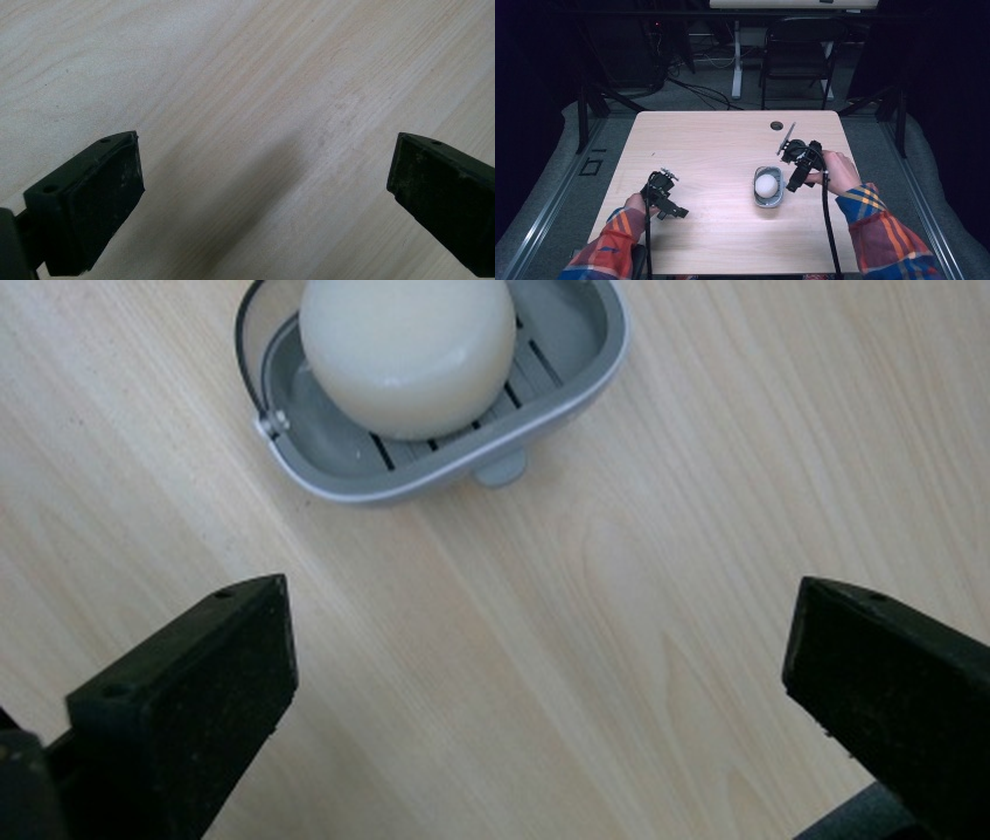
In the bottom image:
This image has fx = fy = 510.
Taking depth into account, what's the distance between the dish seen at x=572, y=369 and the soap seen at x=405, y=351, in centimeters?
6.6 centimeters
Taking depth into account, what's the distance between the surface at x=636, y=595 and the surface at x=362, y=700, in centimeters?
13.7 centimeters
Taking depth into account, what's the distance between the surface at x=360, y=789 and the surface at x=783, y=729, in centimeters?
21.8 centimeters
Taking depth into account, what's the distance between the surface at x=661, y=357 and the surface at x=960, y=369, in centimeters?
15.7 centimeters
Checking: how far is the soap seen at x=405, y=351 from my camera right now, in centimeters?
15.4 centimeters
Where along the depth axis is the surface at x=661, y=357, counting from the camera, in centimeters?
22.9 centimeters
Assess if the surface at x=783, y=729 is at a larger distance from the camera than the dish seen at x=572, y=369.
yes
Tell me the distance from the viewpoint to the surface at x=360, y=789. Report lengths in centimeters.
23.8 centimeters
